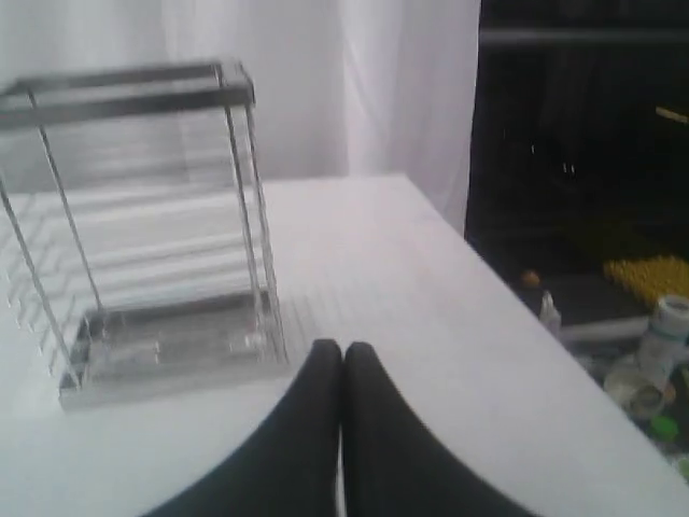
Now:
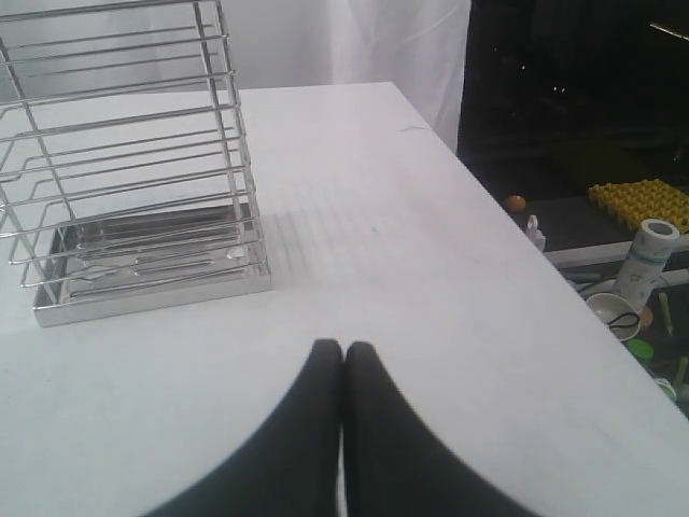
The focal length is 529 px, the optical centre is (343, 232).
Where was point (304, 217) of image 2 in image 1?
[319, 301]
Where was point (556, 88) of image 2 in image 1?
[565, 172]
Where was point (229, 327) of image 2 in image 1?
[246, 413]
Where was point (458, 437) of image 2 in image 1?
on the gripper
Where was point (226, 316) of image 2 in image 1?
[243, 401]
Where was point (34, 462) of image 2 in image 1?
out of view
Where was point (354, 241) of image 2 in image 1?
[368, 325]
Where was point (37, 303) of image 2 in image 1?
[61, 387]
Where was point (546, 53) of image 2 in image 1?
[552, 139]
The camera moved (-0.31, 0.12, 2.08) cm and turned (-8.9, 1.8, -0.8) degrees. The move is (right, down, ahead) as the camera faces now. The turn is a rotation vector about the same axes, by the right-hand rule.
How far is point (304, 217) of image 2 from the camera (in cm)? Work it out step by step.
Same point in image 1: (319, 301)
Lens distortion: small
Corrected for the turn = (319, 301) rotated by (8.9, -1.8, 0.8) degrees = (302, 218)
Shift in x = 302 - 304 = -2 px, too small to triangulate
Depth: about 48.5 cm
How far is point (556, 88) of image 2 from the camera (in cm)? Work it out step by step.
Same point in image 1: (565, 172)
Lens distortion: small
Corrected for the turn = (565, 172) rotated by (8.9, -1.8, 0.8) degrees = (553, 91)
Shift in x = 553 - 556 = -3 px, too small to triangulate
Depth: about 227.4 cm
